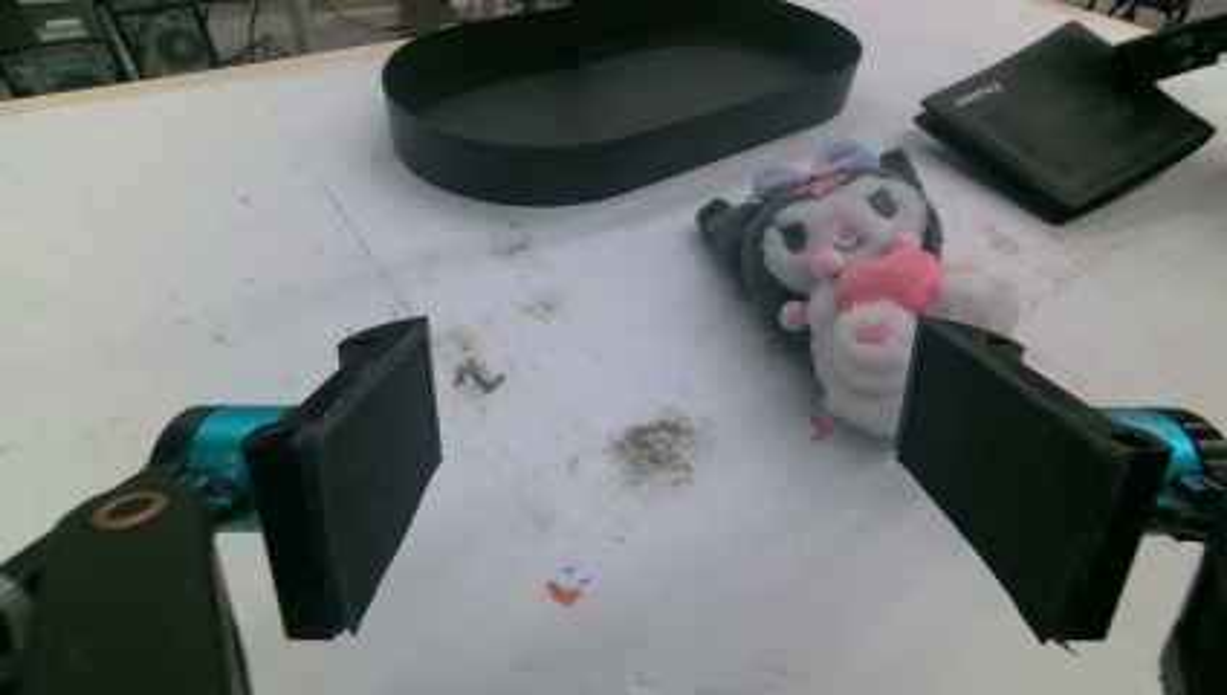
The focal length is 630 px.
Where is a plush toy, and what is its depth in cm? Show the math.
Position in the image: (831, 238)
Edges: (787, 328), (933, 214)
Size in the image = sqrt((933 - 787)^2 + (328 - 214)^2) = 185 px
Physical size ≈ 6.0 cm
Depth = focal length * physical size / size in the image = 630 * 6.0 / 185 = 20.4 cm
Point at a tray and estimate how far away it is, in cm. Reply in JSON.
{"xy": [559, 105], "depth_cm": 35.9}
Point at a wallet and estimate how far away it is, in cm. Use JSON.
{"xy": [1066, 131], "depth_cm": 32.7}
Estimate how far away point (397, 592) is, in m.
0.16
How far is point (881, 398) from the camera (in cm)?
17.3
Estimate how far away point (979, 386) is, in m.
0.09
